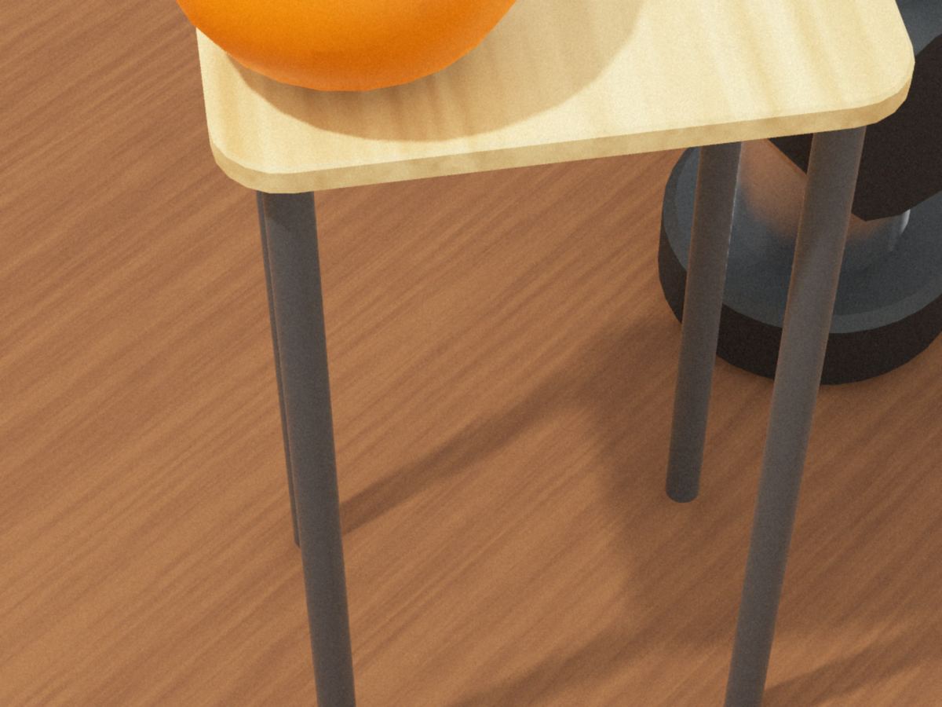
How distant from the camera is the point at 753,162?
0.75 metres

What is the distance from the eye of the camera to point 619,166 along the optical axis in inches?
33.21

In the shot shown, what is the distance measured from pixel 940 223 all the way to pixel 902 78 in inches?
11.59

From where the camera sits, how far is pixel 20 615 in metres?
0.73

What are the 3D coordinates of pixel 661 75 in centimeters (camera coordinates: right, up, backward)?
(3.9, 5.8, -49.4)

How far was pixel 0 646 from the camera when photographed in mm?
723

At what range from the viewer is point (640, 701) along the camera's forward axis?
71.0cm

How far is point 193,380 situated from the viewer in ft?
2.58

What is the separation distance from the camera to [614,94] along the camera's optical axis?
0.49 metres

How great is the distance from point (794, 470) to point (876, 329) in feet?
0.56

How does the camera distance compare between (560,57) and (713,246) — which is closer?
(560,57)

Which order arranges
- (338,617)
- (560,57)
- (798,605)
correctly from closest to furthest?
1. (560,57)
2. (338,617)
3. (798,605)

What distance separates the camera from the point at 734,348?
0.78 metres

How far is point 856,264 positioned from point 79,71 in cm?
29.8

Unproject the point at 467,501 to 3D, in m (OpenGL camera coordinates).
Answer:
(-0.001, -0.047, -0.755)

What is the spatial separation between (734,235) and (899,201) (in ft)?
0.23

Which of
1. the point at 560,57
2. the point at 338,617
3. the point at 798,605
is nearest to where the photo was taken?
the point at 560,57

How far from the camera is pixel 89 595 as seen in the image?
734mm

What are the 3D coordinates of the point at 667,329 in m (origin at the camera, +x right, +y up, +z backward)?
(0.066, 0.008, -0.798)

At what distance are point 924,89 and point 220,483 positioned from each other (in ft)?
0.82

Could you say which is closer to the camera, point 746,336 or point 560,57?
point 560,57

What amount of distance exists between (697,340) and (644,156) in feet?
0.56

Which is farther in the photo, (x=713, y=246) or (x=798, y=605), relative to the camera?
(x=798, y=605)
